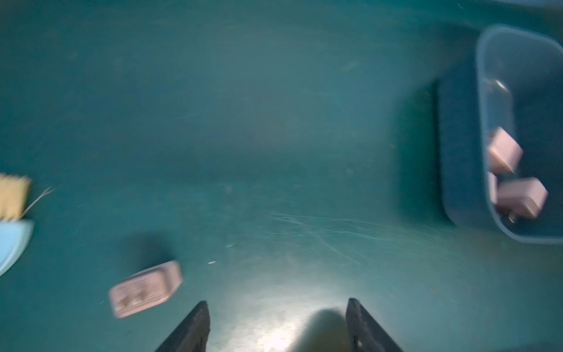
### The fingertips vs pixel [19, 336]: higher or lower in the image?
Higher.

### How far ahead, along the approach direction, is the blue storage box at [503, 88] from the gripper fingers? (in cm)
Roughly 27.0 centimeters.

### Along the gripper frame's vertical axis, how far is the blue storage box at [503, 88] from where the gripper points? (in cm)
Up 7.8 centimeters.

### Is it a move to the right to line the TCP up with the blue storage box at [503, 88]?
yep

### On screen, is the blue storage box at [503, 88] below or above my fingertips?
Above.

